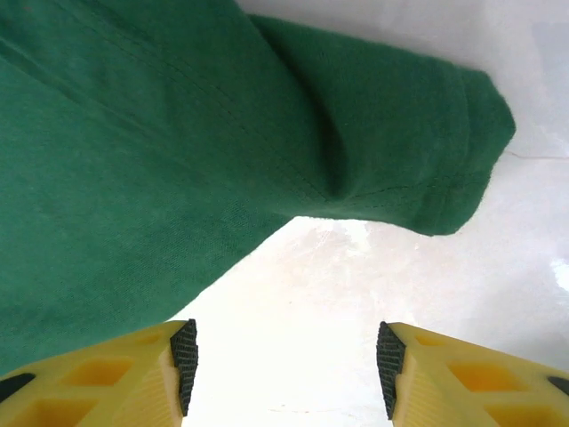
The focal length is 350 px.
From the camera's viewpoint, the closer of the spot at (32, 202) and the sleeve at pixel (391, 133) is the sleeve at pixel (391, 133).
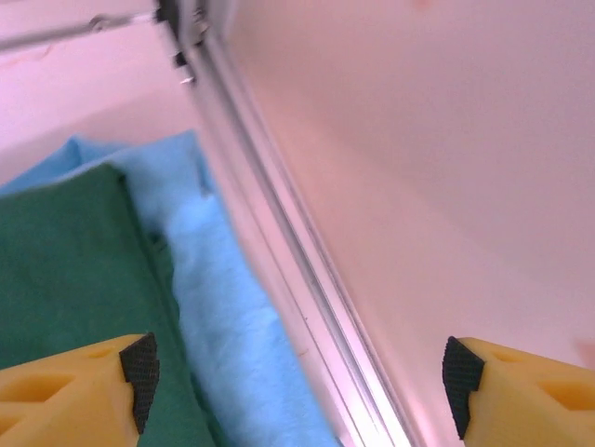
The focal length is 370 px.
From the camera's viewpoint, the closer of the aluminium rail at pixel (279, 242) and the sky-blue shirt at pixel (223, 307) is the sky-blue shirt.
